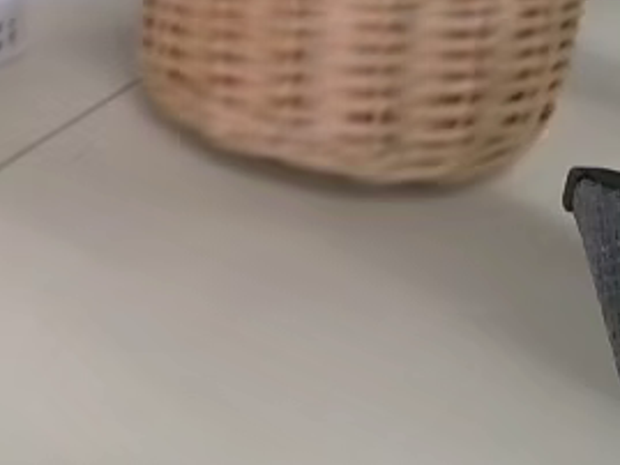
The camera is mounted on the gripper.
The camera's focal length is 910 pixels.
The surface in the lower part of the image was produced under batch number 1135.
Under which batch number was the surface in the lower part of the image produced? Batch number 1135
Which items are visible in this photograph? A woven basket, a pale surface, part of a dark grey textured object at the right edge and part of a white object in the upper left corner are visible.
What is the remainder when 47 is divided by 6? Five
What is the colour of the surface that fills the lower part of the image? The surface is off-white.
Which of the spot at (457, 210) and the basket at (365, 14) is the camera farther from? the spot at (457, 210)
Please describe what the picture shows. The picture shows a slightly blurred close view of the lower part of a woven basket on a pale surface, with a dark grey textured object partly visible at the right edge.
